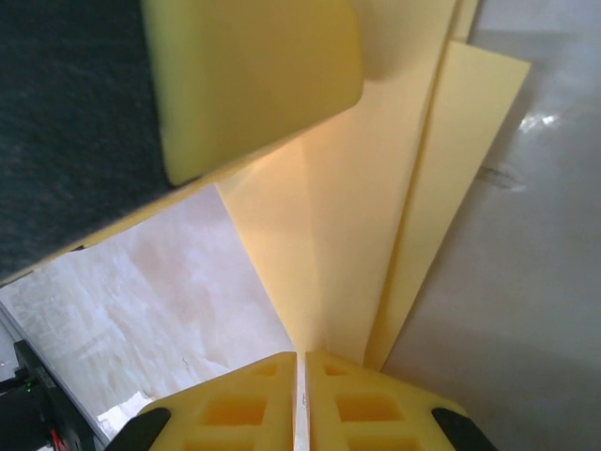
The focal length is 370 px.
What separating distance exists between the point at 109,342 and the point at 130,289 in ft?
0.201

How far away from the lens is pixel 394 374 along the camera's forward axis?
8.2 centimetres

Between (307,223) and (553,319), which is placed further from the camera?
(307,223)

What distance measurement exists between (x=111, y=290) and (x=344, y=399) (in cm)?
16.2

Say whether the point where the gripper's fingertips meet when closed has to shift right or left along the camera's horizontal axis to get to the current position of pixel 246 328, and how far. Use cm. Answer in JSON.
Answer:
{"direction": "left", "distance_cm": 1.8}

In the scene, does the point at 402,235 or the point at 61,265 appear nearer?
the point at 402,235

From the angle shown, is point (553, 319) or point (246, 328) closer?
point (553, 319)

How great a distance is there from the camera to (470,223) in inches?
2.55

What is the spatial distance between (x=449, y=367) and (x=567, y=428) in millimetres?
20

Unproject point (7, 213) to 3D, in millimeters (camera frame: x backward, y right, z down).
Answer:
(-28, -23, -1)

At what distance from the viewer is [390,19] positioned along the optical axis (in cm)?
6.5

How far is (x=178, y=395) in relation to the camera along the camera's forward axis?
6.9cm

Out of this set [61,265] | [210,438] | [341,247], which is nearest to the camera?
[210,438]

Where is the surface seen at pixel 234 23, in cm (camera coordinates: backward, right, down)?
(-3.4, -0.6, -1.9)

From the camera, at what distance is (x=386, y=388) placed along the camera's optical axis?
0.230ft

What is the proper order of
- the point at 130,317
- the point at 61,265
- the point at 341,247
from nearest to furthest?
the point at 341,247, the point at 130,317, the point at 61,265

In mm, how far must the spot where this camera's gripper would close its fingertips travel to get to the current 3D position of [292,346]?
13

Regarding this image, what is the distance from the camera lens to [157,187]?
31mm

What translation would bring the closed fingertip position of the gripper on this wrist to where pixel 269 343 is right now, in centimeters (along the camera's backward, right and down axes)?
(-1.8, -1.0, -0.1)

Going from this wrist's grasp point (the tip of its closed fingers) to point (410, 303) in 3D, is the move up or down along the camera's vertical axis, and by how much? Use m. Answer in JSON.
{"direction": "up", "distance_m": 0.020}

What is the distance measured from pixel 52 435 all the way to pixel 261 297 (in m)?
0.349

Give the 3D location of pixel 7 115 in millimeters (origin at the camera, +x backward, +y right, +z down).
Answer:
(-27, -22, -9)

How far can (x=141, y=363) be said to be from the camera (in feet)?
0.611

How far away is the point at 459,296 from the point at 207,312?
91 mm

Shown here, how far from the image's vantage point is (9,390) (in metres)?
0.346

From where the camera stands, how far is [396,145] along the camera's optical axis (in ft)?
0.229

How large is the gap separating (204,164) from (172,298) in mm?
126
